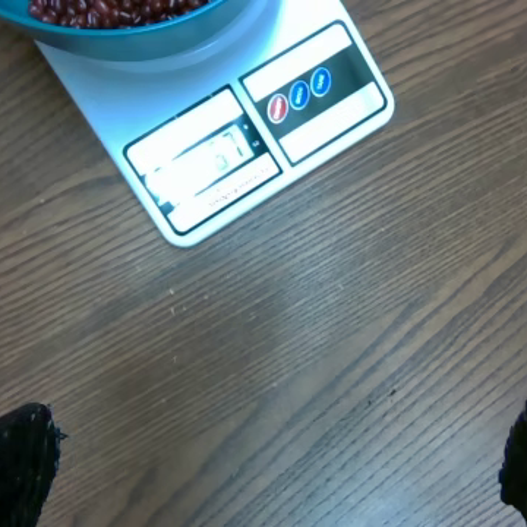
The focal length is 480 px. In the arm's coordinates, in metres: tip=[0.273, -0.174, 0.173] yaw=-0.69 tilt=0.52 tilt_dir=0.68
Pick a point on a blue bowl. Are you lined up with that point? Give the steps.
Blue bowl: pixel (157, 41)
Where the gripper would land: (252, 337)
Offset right in the image: about -0.045 m
Offset up in the image: about 0.135 m
Image right, in the arm's axes = (cos(yaw), sin(yaw)) = (cos(-0.69), sin(-0.69)) = (0.771, -0.637)
Image up, in the arm's axes = (-sin(yaw), cos(yaw)) = (0.637, 0.771)
Move = offset right * image right + offset up * image up = -0.045 * (0.771, -0.637) + 0.135 * (0.637, 0.771) = (0.051, 0.133) m
Target = tip + move = (0.273, -0.174) + (0.051, 0.133) = (0.324, -0.041) m
Distance to move = sqrt(0.051^2 + 0.133^2) = 0.142 m
Lined up (within 0.02 m)? 0.142 >= 0.02, so no
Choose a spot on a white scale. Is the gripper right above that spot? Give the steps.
White scale: pixel (218, 119)
Where the gripper would land: (252, 337)
Offset right in the image: about -0.020 m
Offset up in the image: about 0.121 m
Image right, in the arm's axes = (cos(yaw), sin(yaw)) = (cos(-0.69), sin(-0.69)) = (0.771, -0.637)
Image up, in the arm's axes = (-sin(yaw), cos(yaw)) = (0.637, 0.771)
Move = offset right * image right + offset up * image up = -0.020 * (0.771, -0.637) + 0.121 * (0.637, 0.771) = (0.062, 0.106) m
Target = tip + move = (0.273, -0.174) + (0.062, 0.106) = (0.335, -0.068) m
Distance to move = sqrt(0.062^2 + 0.106^2) = 0.123 m
Lined up (within 0.02 m)? 0.123 >= 0.02, so no
